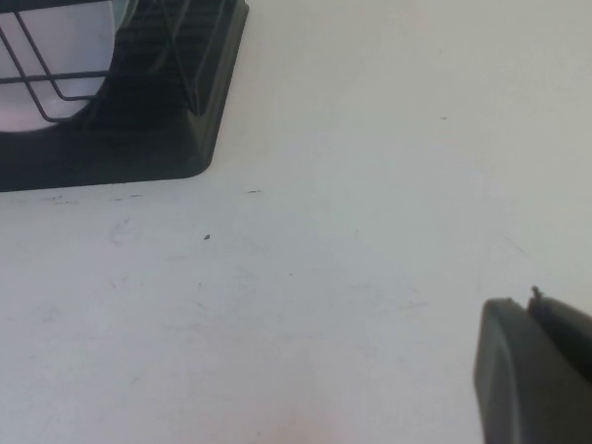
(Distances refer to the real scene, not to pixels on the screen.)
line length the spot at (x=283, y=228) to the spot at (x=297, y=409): 12.0 cm
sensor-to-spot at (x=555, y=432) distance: 6.9 cm
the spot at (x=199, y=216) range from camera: 36.5 cm
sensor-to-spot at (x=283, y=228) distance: 34.6 cm
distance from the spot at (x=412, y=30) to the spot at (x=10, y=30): 32.5 cm
